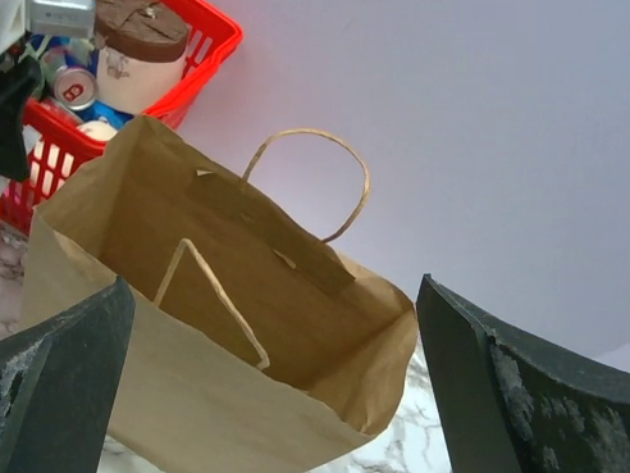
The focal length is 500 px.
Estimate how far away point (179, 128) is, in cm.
81.1
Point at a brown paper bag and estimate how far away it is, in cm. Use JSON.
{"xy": [263, 298], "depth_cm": 47.0}
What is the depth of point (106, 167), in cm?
36.7
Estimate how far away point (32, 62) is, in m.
0.348
